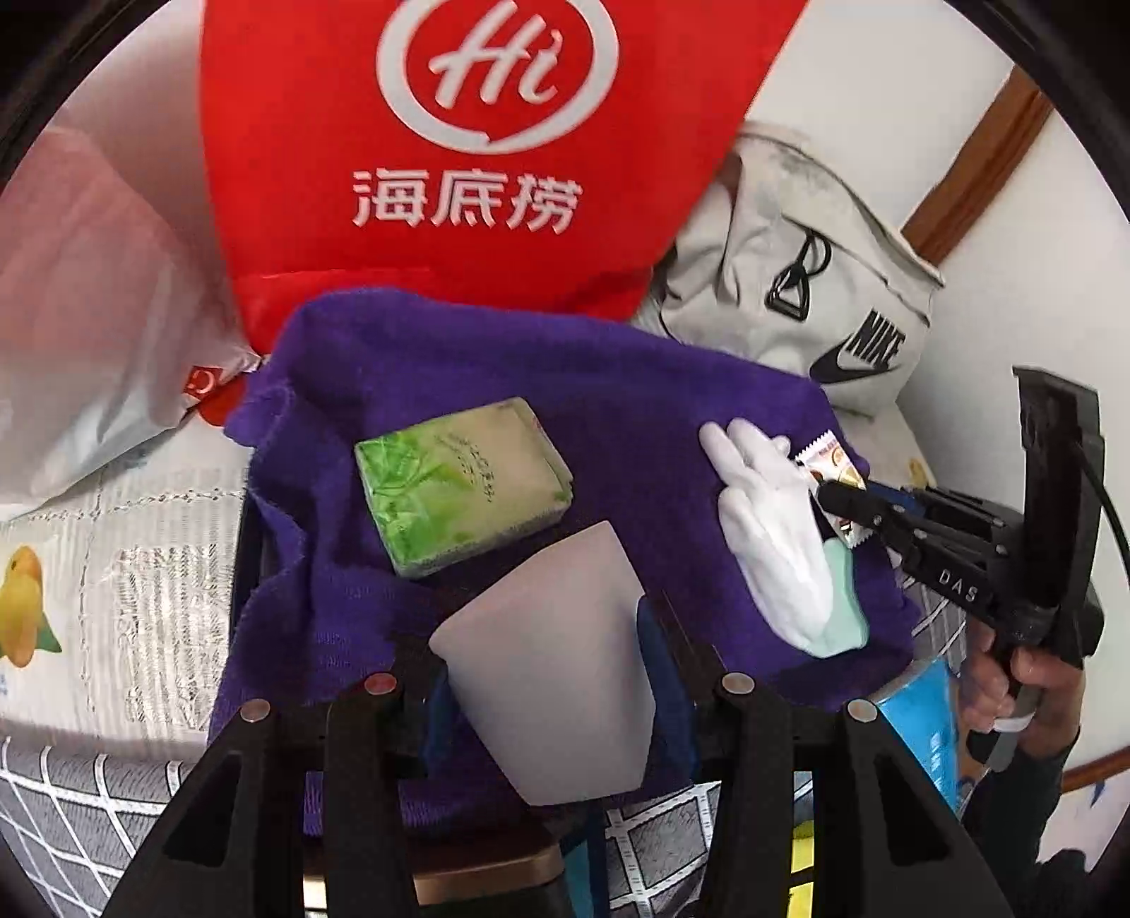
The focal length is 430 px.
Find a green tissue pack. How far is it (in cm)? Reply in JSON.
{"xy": [462, 487], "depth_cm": 15.6}
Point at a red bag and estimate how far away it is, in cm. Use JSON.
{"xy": [459, 140], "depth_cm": 12.2}
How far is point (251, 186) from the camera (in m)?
0.107
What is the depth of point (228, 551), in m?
0.143
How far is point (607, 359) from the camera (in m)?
0.224
